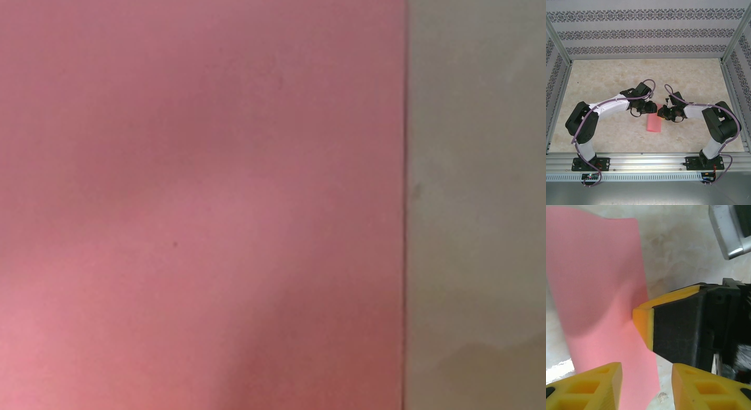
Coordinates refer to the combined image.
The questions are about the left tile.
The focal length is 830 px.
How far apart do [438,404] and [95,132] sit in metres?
0.05

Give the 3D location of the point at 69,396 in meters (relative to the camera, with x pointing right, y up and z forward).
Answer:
(-0.028, -0.027, 0.116)

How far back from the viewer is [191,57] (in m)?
0.08

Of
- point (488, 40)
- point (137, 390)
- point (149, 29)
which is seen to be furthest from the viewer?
point (137, 390)

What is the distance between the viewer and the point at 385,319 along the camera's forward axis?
79 mm

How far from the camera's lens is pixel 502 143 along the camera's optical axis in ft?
0.22

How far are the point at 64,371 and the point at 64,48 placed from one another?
47 mm

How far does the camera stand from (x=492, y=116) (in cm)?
6.6

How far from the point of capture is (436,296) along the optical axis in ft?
0.24

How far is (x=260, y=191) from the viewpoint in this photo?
83 millimetres

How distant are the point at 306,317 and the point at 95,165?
0.03m

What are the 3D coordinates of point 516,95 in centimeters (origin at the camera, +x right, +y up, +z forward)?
(1.9, 0.9, 6.4)

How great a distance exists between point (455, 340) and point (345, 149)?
0.02 meters

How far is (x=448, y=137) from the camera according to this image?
0.225 feet

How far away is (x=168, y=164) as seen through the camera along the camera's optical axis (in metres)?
0.09

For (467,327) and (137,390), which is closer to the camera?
(467,327)

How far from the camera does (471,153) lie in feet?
0.22

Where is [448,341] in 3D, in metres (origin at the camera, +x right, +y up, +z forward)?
(0.016, -0.012, 0.075)

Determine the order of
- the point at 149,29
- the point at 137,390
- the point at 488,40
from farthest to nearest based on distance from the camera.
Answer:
1. the point at 137,390
2. the point at 149,29
3. the point at 488,40

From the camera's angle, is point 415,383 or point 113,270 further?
point 113,270

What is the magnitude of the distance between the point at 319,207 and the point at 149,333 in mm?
32
